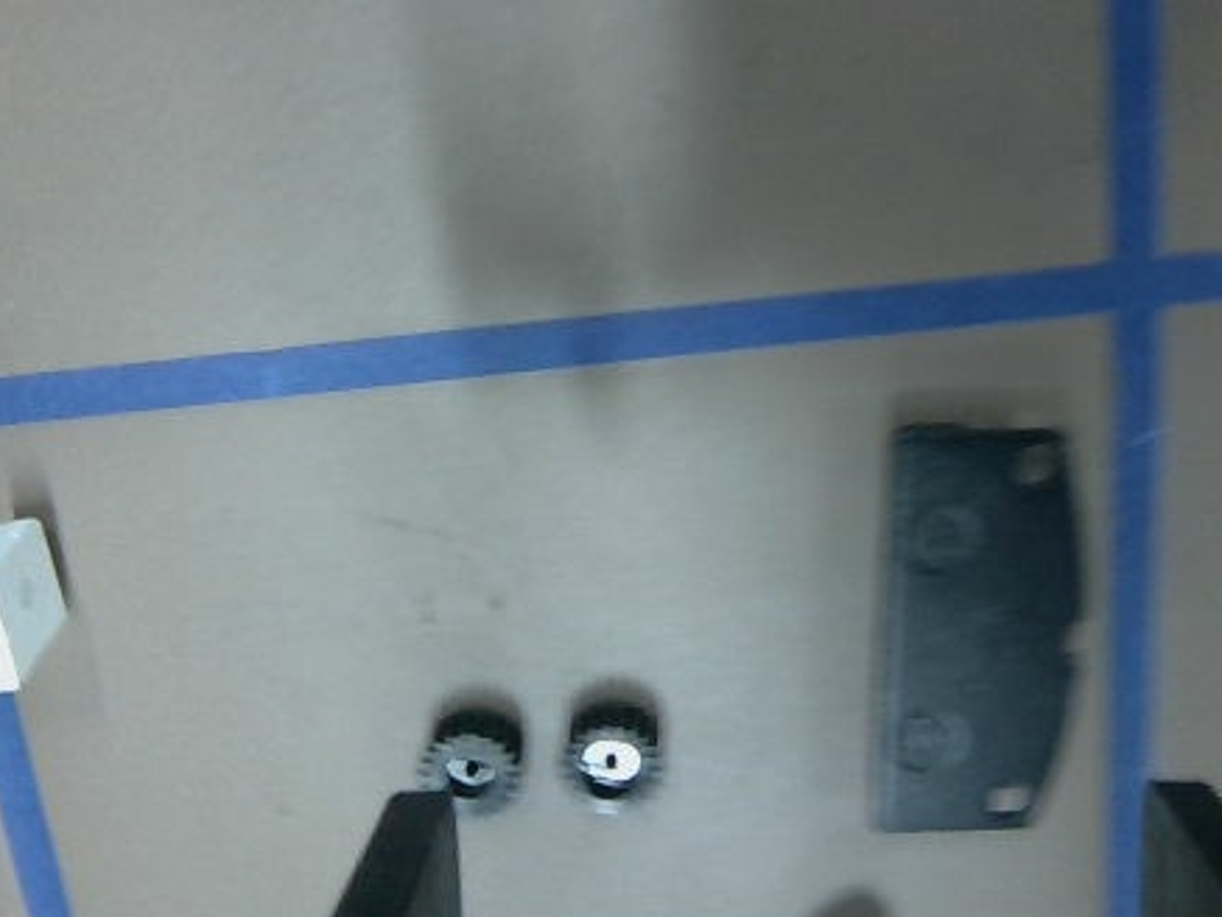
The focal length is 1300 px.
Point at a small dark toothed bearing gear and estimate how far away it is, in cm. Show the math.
Location: (613, 742)
Endpoints: (613, 703), (613, 812)
Size in the image = 812 − 703 = 109 px
Real size ≈ 2.3 cm
Depth = focal length × real size / size in the image = 1300 × 2.3 / 109 = 27.4 cm
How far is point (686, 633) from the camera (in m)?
0.272
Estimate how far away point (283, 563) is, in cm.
26.6
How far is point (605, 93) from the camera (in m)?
0.242
